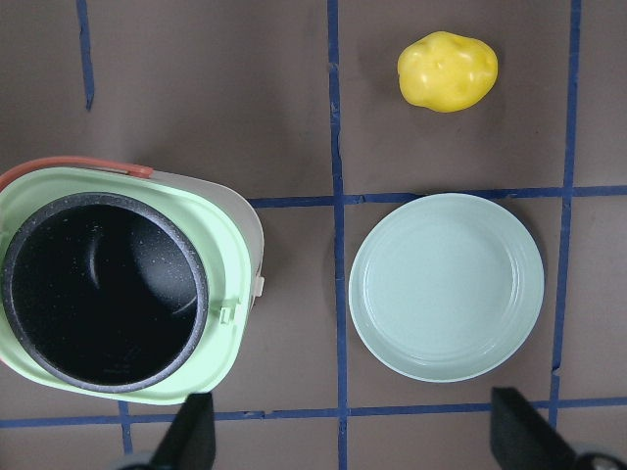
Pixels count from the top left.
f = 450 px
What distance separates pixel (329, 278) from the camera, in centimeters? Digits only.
48.6

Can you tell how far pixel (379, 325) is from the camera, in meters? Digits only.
0.482

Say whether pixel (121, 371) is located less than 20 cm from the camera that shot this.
no

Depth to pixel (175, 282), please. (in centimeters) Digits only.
41.5

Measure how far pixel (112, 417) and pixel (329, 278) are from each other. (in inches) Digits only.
11.6

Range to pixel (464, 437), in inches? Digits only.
20.4

